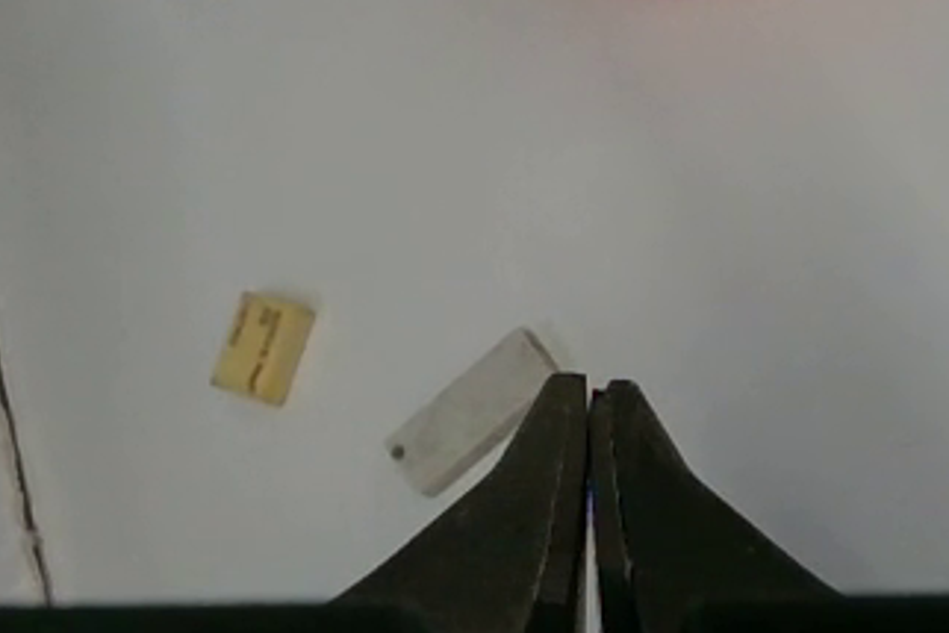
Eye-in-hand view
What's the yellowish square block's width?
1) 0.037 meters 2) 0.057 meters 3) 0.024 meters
3
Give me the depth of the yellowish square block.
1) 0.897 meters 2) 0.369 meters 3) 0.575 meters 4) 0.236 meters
2
